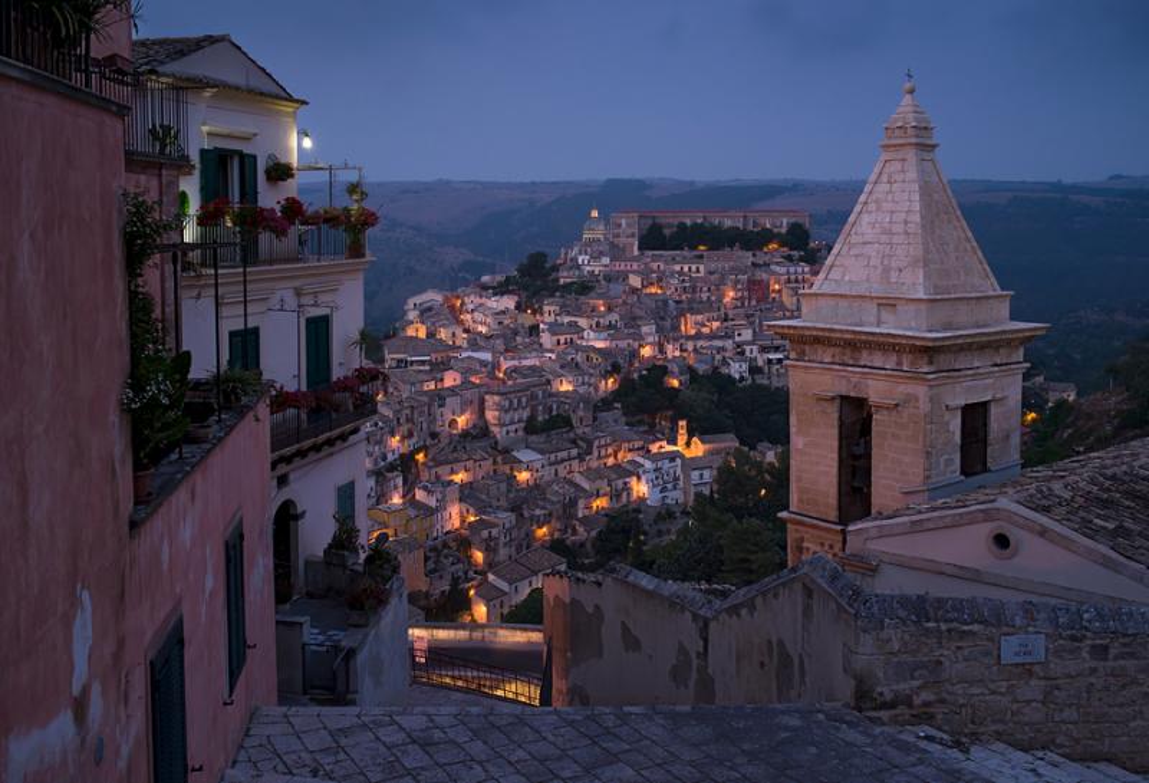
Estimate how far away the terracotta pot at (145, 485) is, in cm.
539.1
